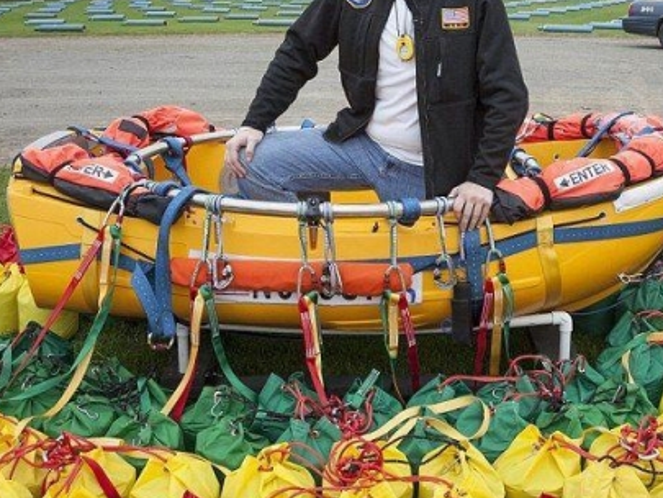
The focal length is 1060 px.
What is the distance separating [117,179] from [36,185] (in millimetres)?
401

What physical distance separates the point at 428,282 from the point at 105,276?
1.36 metres

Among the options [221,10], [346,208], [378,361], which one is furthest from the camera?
[221,10]

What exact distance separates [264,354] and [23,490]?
1.93m

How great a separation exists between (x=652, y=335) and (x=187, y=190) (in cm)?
212

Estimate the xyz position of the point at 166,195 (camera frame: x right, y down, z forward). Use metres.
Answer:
(-0.70, -0.23, 4.52)

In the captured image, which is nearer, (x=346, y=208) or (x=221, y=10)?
(x=346, y=208)

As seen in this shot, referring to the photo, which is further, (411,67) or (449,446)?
(411,67)

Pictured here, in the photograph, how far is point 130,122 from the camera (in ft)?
19.4

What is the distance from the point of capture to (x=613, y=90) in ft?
47.7

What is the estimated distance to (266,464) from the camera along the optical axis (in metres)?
3.48

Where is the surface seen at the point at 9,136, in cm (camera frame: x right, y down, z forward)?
(-335, -117, 1109)

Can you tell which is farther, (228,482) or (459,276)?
(459,276)

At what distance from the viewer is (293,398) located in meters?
4.20

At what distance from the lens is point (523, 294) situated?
4557mm

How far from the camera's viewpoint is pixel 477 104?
4620mm

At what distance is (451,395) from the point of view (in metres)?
4.19

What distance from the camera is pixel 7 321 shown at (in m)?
5.42

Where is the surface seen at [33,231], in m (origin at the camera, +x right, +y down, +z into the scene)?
(-1.30, -0.08, 4.68)

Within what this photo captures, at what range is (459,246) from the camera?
444 centimetres

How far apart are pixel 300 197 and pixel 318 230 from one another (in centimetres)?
79

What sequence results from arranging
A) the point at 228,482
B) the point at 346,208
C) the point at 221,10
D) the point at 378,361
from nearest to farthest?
the point at 228,482 < the point at 346,208 < the point at 378,361 < the point at 221,10

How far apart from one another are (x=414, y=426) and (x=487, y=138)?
4.28 ft
